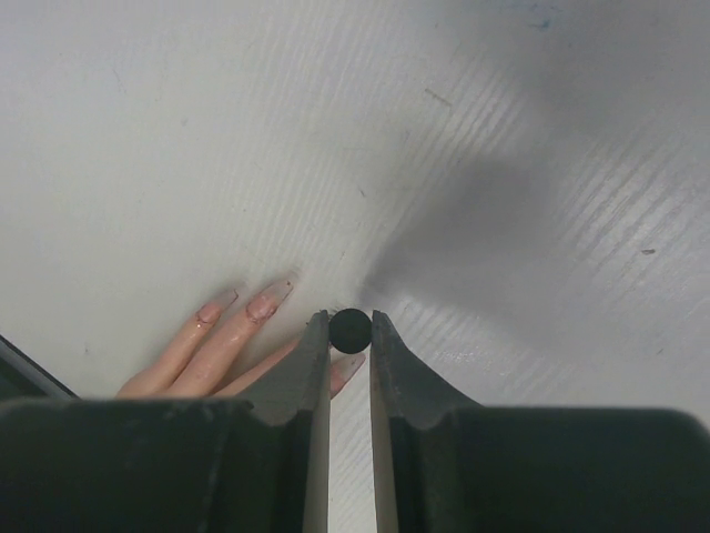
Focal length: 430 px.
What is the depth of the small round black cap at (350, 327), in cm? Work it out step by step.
Actual size ≈ 1.5 cm
Endpoints: (350, 309), (350, 353)
Size in pixels = 353 − 309 = 44 px
Depth = focal length × actual size / size in pixels = 430 × 1.5 / 44 = 14.7 cm
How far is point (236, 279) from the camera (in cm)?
20.1
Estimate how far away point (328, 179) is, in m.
0.17
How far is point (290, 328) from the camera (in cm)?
19.8
